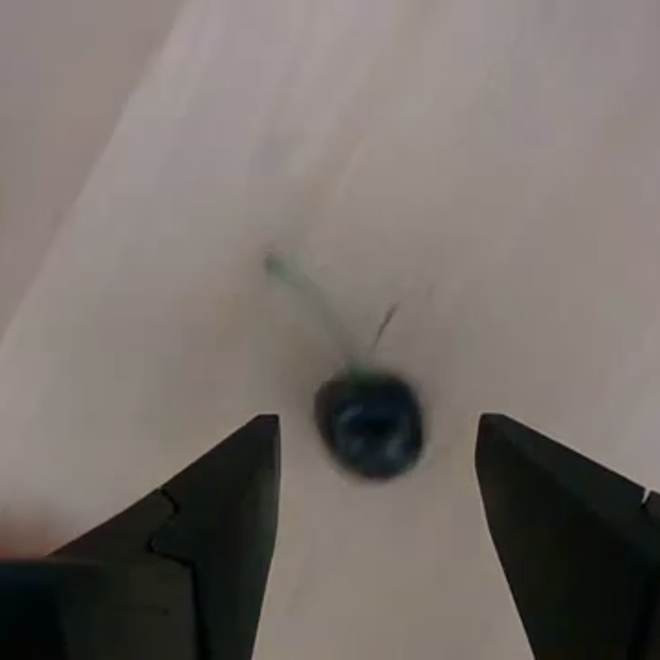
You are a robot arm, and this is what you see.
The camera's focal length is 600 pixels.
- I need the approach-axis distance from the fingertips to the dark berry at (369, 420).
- Depth-wise, along the approach, the dark berry at (369, 420) lies in front of the fingers by 2 cm.
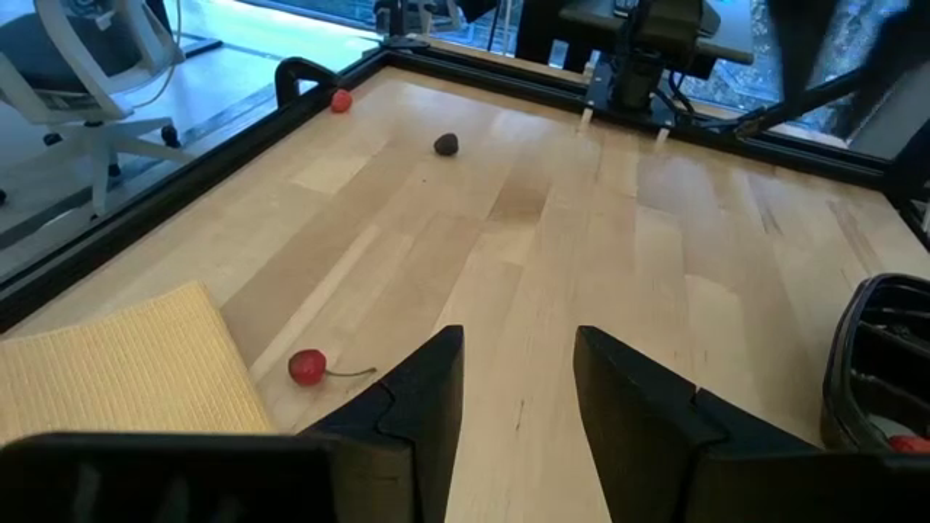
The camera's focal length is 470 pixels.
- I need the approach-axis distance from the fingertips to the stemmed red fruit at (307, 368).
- Depth-wise, along the approach, the stemmed red fruit at (307, 368) lies in front of the fingers by 14 cm.
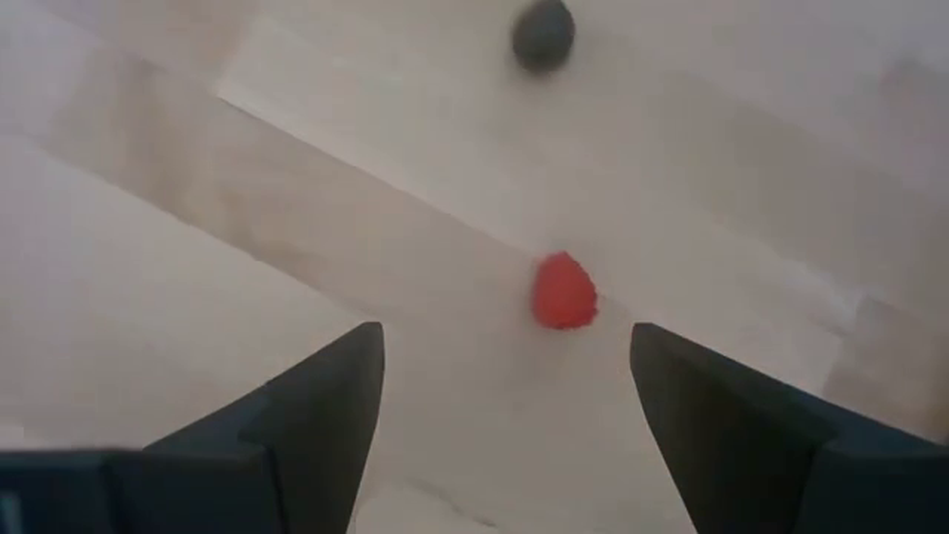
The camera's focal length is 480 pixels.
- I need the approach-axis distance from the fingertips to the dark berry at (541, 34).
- Depth-wise, along the approach, the dark berry at (541, 34) lies in front of the fingers by 11 cm.
